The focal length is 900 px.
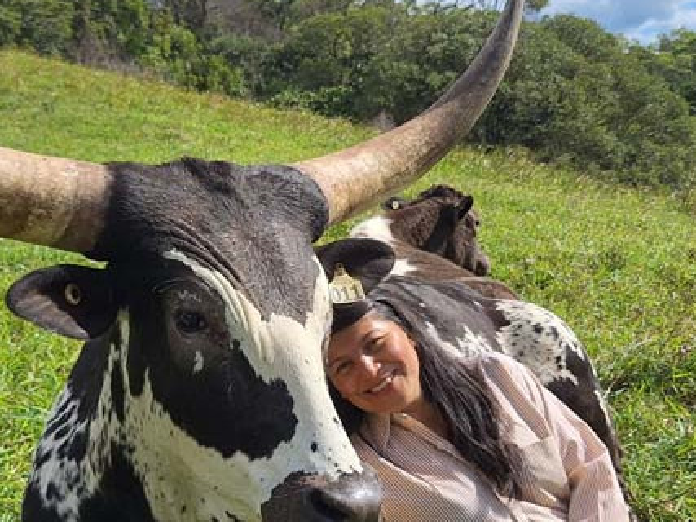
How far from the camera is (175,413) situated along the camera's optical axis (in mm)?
2014

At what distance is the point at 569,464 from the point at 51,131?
12.7 meters

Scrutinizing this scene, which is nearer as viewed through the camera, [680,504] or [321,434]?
[321,434]

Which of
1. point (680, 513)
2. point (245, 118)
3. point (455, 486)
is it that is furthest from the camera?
point (245, 118)

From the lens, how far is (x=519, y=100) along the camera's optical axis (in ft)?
97.8

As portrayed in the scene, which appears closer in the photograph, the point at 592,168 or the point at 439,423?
the point at 439,423

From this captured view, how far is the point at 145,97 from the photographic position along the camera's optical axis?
18200 millimetres

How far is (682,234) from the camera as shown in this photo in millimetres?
9438

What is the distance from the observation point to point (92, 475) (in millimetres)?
2370

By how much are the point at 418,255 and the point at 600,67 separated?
106 ft

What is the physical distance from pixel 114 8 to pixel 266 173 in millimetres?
40788

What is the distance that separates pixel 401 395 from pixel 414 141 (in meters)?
0.88

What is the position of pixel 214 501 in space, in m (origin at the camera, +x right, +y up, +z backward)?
(-0.31, -0.56, -2.06)

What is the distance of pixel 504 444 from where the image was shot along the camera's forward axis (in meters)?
2.53

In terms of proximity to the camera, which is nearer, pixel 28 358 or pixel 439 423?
pixel 439 423

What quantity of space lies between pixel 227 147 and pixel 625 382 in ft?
30.5

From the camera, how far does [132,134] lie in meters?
14.0

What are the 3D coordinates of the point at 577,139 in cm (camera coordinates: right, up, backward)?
(767, 397, -3103)

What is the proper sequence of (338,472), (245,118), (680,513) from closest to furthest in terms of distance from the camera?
(338,472) → (680,513) → (245,118)

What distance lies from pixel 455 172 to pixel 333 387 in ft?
36.0

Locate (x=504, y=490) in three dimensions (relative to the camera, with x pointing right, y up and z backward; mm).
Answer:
(438, -643, -2489)

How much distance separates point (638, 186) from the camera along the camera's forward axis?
15363 millimetres

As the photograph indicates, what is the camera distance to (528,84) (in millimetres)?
29901
